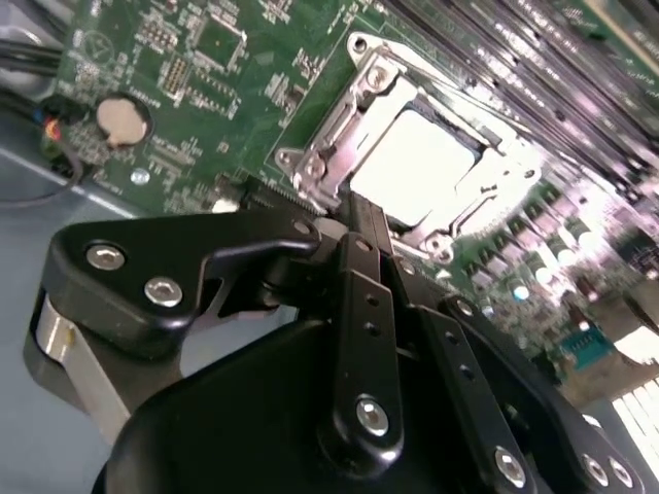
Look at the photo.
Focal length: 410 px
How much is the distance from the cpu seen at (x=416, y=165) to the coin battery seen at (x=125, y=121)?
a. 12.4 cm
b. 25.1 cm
a
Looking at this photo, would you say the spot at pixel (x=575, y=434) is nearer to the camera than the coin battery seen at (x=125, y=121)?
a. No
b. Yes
b
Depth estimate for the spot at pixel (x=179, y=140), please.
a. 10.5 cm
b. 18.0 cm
b
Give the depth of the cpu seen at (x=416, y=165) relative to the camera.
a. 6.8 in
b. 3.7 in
a
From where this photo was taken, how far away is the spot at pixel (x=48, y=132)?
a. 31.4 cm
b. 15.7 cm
b
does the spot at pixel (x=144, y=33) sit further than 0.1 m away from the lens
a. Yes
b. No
a
